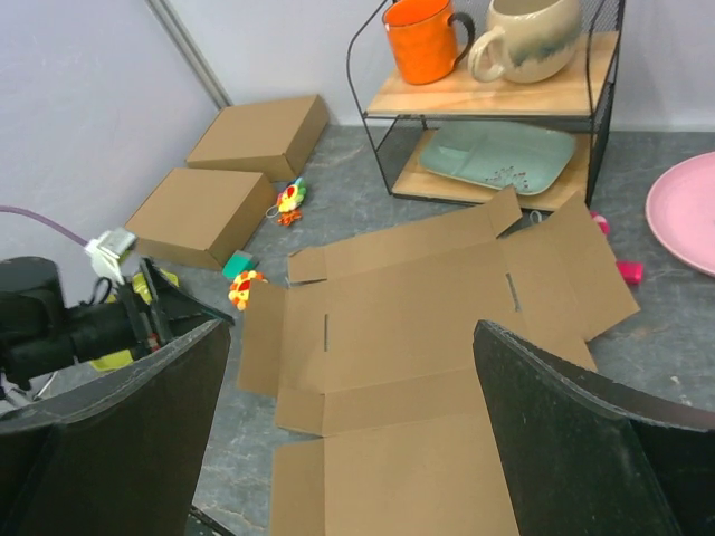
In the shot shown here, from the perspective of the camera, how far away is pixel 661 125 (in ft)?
2.081

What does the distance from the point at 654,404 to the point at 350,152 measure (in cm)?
80.5

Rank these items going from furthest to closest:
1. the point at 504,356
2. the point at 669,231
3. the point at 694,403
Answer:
the point at 669,231
the point at 694,403
the point at 504,356

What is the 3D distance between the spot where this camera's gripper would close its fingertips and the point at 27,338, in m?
0.399

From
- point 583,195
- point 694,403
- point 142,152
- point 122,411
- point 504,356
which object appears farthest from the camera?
point 142,152

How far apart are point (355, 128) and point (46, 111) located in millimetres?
548

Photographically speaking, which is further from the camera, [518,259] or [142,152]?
[142,152]

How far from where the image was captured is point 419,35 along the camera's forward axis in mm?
530

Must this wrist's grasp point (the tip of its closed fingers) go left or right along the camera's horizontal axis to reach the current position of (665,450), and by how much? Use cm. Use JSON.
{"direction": "right", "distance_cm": 4.4}

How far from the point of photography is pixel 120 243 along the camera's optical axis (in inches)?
19.46

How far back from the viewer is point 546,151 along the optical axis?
0.625 m

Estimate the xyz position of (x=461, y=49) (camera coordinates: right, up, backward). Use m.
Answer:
(0.141, 0.290, -0.573)

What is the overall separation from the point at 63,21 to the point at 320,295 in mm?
649

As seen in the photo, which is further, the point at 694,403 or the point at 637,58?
the point at 637,58

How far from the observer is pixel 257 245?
2.531 feet

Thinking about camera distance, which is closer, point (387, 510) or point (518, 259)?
point (387, 510)

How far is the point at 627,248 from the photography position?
533 millimetres

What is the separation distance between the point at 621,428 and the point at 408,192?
65.1 centimetres

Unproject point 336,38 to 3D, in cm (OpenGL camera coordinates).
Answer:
(-3.3, 41.0, -77.0)

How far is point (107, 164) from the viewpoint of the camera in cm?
84.2

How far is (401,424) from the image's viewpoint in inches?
19.62

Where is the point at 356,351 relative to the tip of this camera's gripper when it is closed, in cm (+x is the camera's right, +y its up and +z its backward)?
(0.4, -8.7, -42.6)

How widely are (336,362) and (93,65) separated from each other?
70.6 cm

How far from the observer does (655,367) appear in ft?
1.461

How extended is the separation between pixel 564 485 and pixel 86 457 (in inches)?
3.48

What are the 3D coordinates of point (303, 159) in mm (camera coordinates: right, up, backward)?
(-102, 216, -855)

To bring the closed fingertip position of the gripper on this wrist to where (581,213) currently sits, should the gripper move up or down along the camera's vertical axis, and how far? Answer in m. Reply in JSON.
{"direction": "up", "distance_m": 0.087}
